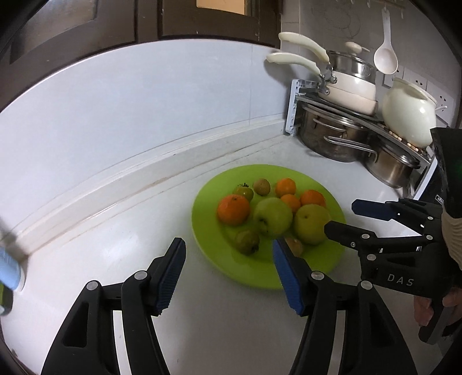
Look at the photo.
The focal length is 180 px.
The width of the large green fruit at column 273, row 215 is 45 mm.
